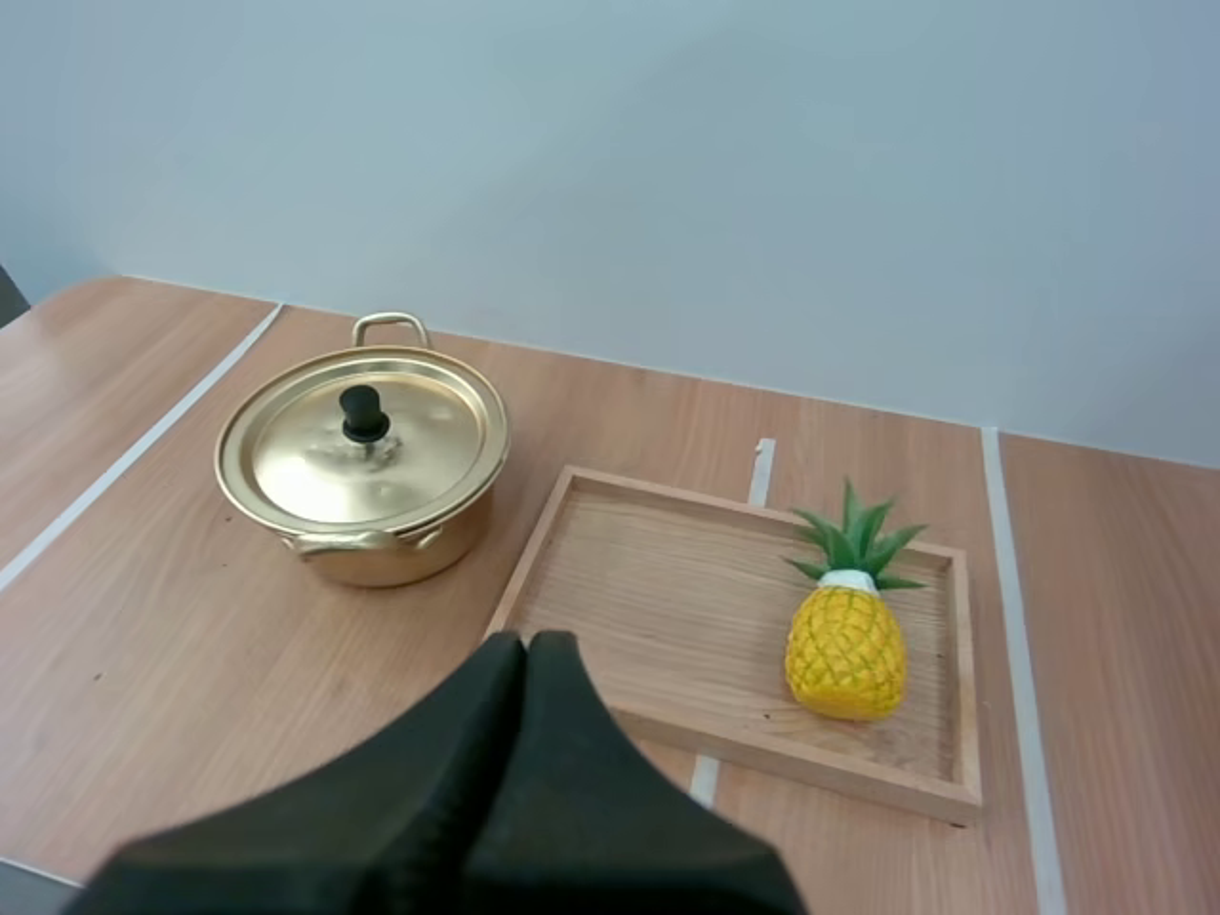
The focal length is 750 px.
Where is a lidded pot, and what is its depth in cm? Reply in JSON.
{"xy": [366, 475], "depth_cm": 42.6}
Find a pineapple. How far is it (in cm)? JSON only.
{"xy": [849, 652], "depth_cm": 36.0}
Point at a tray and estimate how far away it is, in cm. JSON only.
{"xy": [660, 599], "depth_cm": 44.7}
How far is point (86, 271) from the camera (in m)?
0.724
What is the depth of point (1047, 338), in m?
0.509
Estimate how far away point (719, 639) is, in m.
0.428
